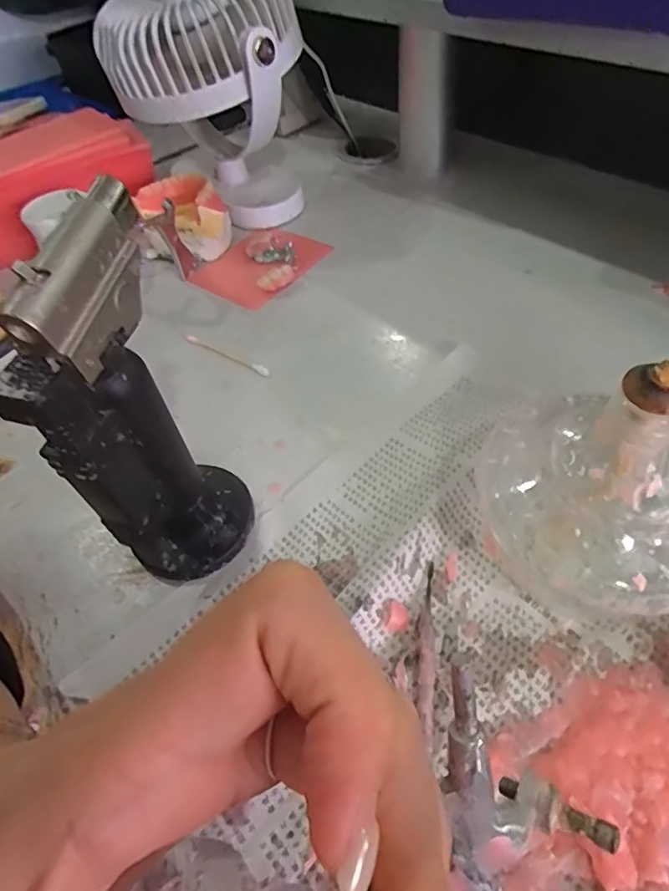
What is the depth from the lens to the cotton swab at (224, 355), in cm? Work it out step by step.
Opposite edges: (185, 335), (269, 375)
Physical span across the view ≈ 6.0 cm
Apparent span = √((269 − 185)² + (375 − 335)²) = 93 px
Focal length ≈ 520 px
Depth = focal length × physical span / apparent span = 520 × 6.0 / 93 = 33.5 cm
